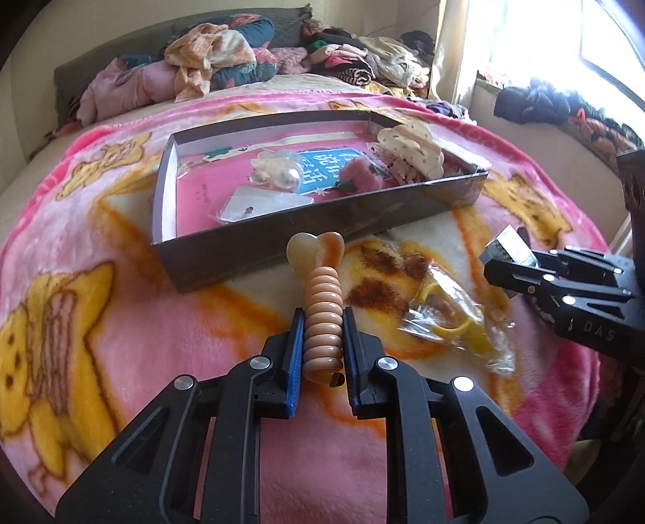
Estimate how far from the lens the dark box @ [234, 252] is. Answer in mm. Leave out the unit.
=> 130
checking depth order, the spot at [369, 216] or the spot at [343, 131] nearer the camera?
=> spot at [369, 216]
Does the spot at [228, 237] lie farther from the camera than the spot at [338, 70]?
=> No
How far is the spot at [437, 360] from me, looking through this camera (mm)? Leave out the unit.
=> 119
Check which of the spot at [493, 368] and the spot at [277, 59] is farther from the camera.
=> spot at [277, 59]
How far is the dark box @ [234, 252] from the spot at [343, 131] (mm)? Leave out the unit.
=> 297
